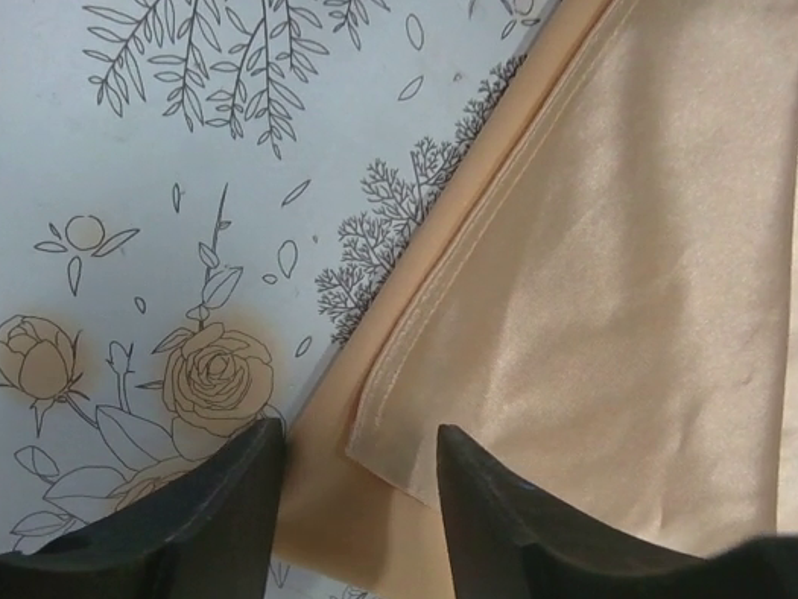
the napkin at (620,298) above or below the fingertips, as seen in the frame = above
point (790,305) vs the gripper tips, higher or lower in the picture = higher
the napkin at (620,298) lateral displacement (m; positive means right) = 0.08
